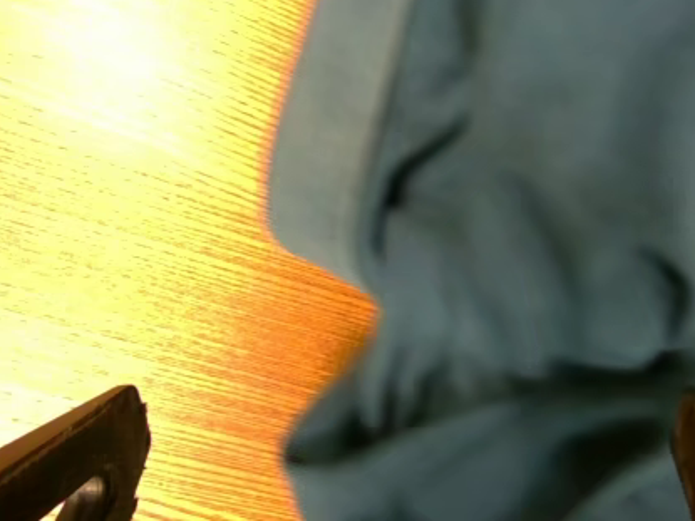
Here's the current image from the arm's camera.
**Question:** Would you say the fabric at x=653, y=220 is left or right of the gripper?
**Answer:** right

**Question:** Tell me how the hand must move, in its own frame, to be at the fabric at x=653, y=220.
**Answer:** Right 9.8 centimeters, down 2.5 centimeters, forward 12.9 centimeters

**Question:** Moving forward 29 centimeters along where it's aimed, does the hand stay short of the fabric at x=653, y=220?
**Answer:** No

